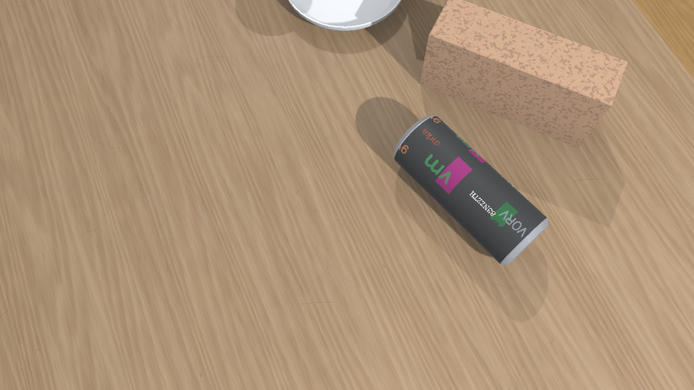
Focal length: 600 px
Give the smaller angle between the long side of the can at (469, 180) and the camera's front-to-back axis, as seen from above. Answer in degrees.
40°.
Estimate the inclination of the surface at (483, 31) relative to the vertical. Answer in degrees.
90°.
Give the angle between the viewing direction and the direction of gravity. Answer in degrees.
21°.
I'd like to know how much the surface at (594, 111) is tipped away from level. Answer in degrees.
90°.
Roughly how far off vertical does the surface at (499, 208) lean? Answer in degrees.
80°.
